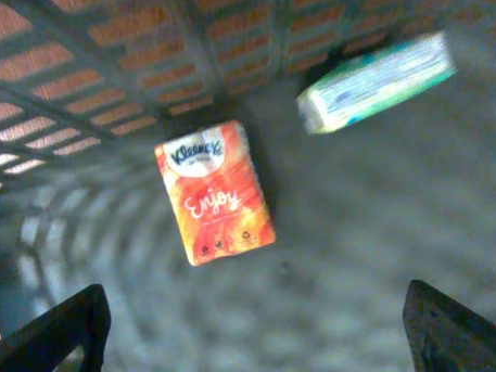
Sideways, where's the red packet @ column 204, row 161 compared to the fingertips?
Left: 1.3 in
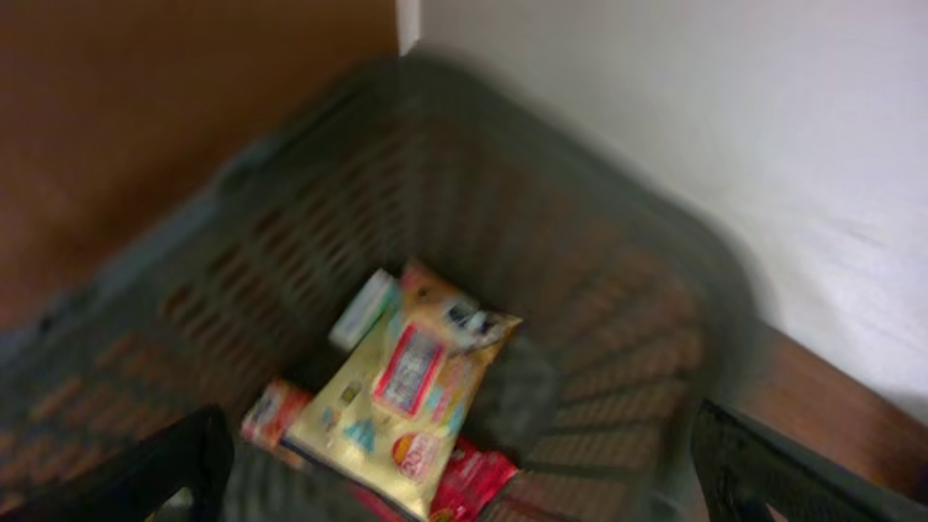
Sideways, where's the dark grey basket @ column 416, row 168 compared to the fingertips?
Left: 1.6 in
